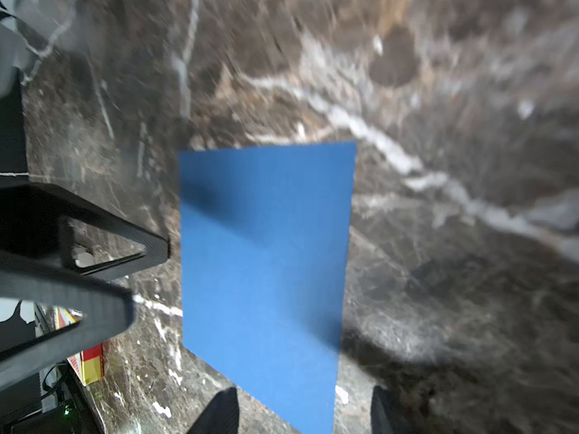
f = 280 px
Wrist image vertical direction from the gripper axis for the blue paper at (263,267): up
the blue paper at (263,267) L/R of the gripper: left
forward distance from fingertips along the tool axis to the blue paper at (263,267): 0.051 meters
